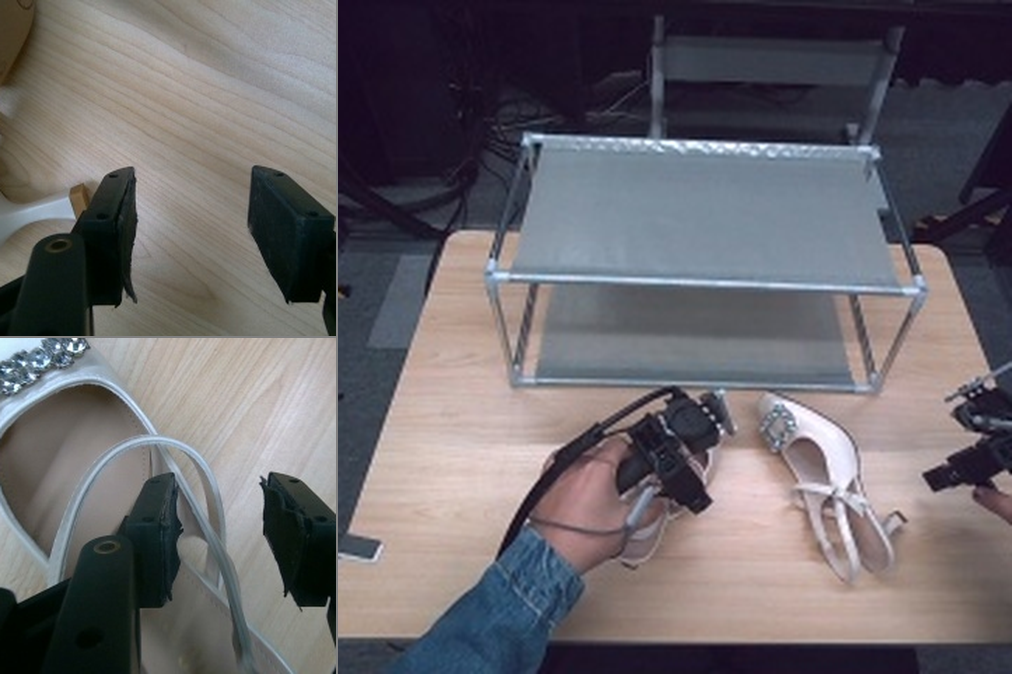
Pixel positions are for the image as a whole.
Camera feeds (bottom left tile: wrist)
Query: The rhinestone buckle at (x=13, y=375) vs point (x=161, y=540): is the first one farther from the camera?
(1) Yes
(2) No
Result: 1
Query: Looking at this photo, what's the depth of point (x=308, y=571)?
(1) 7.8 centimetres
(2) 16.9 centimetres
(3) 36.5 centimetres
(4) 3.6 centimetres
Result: 1
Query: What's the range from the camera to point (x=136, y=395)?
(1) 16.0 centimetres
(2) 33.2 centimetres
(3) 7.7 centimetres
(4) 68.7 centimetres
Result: 1
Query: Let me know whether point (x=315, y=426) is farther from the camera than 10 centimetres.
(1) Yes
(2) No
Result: 1
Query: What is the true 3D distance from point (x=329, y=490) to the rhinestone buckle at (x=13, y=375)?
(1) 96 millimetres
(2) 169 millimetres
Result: 2
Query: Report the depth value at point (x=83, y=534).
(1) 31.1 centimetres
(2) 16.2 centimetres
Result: 2
